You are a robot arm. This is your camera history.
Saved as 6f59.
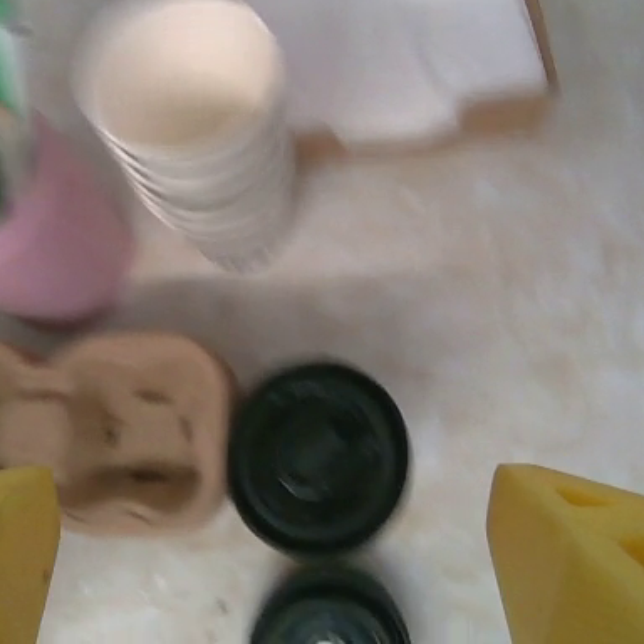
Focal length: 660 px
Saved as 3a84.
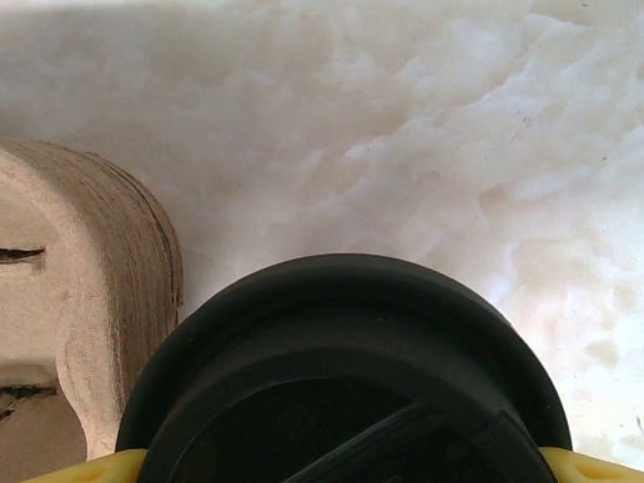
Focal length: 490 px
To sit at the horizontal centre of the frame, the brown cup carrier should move right.
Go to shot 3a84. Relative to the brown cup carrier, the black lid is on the right in the image.
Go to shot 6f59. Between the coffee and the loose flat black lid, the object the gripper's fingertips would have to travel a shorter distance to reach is the coffee.
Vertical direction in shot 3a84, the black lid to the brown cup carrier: up.
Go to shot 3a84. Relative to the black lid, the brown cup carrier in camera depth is farther.
